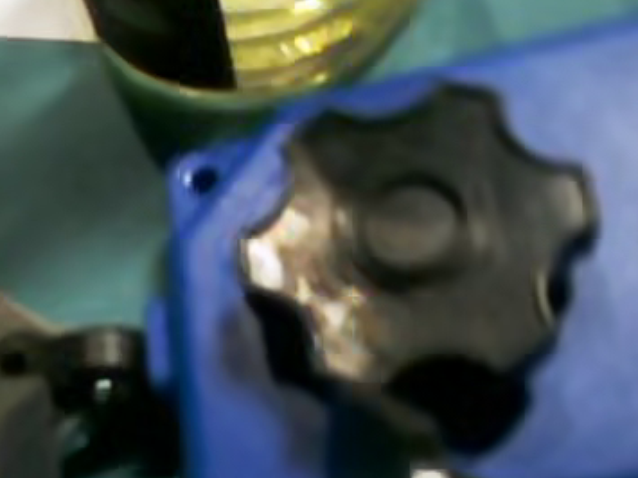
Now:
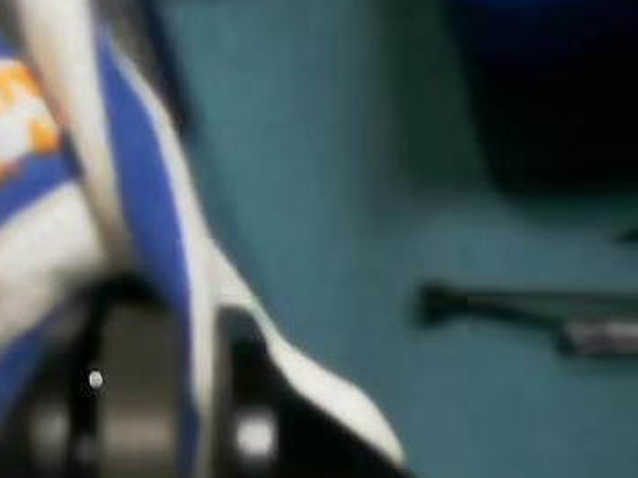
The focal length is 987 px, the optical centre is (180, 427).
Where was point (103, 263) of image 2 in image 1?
out of view
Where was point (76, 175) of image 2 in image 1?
out of view
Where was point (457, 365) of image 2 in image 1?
out of view
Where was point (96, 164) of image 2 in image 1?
out of view
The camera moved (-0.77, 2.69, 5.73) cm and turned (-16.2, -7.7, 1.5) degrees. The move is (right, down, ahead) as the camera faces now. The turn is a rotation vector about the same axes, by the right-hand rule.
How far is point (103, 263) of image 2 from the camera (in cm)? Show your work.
In image 1: out of view, so can't triangulate
Depth: about 12.2 cm
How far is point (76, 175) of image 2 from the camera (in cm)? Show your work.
In image 1: out of view, so can't triangulate
Depth: about 12.3 cm
